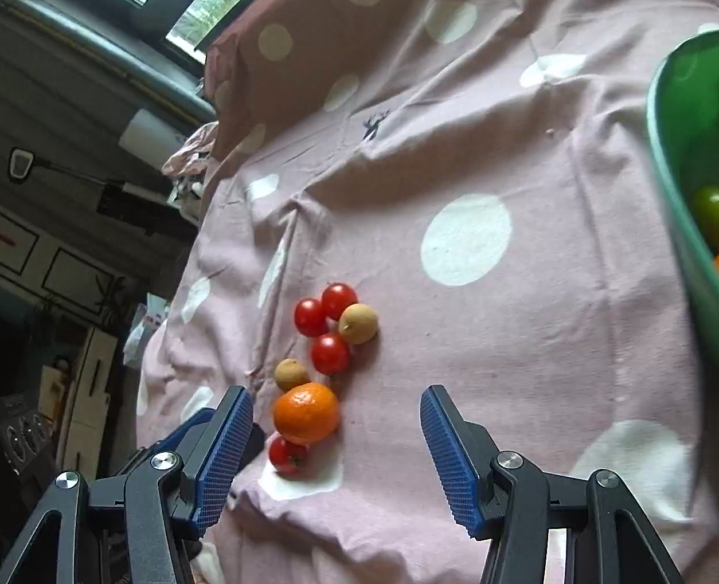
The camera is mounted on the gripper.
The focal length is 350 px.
What's the camera's distance to pixel x=158, y=109 (inches)? A rough figure will do. -> 38
distance from pixel x=98, y=335 to pixel x=127, y=334 (inches)? A rough figure will do. -> 8
Find how much deeper pixel x=536, y=65 is than pixel x=536, y=213 in this image. (in inches) A rough figure will do. -> 2
Can you tell how far pixel x=127, y=334 is from the camera (inches)? A rough figure will do. -> 71
Which one is more in the foreground, pixel x=98, y=335 or pixel x=198, y=265? -> pixel x=198, y=265
